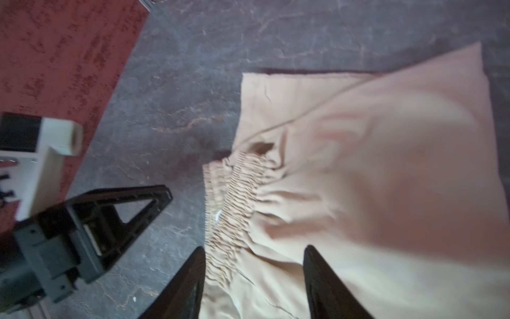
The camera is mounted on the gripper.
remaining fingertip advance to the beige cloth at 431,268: 2.1 cm
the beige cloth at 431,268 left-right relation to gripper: right
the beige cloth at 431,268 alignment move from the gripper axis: 13.6 cm right; 4.4 cm down
